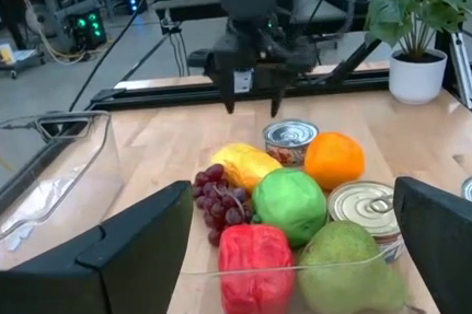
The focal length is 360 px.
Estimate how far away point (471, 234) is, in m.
0.07
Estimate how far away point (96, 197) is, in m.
0.44
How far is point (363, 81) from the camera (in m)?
0.72
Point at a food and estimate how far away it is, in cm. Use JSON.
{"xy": [345, 289], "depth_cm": 27.2}
